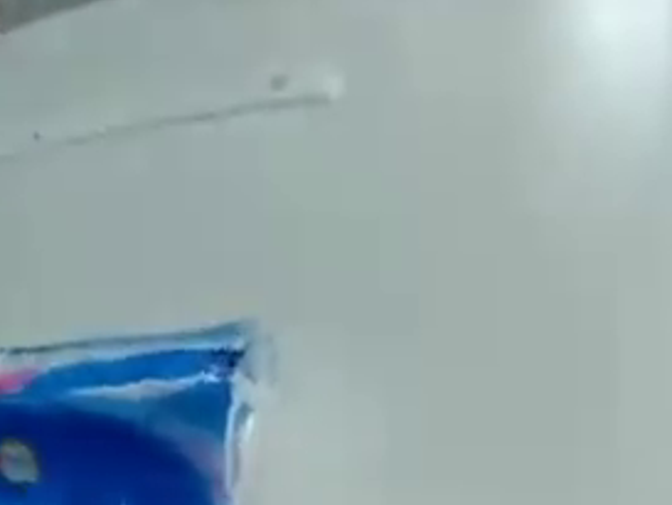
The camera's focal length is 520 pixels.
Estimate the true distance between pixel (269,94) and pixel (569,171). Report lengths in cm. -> 20.0 centimeters
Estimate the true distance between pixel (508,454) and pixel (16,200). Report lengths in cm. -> 31.4 centimeters
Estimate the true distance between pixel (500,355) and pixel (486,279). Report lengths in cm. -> 3.7 centimeters
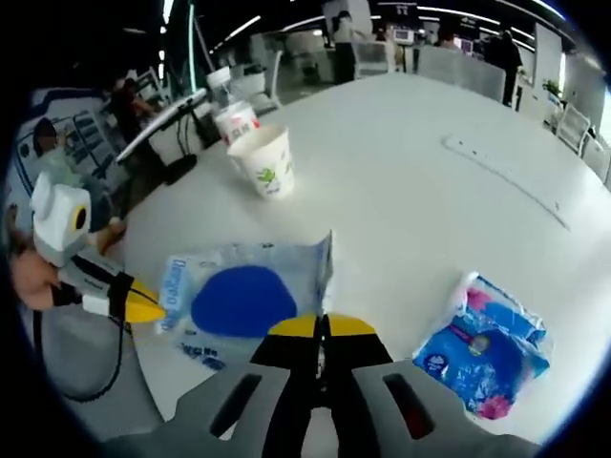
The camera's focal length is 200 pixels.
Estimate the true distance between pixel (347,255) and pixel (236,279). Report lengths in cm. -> 11.2 centimeters
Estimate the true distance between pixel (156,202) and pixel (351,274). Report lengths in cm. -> 43.6 centimeters
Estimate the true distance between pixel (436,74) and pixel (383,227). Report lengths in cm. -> 92.7 centimeters
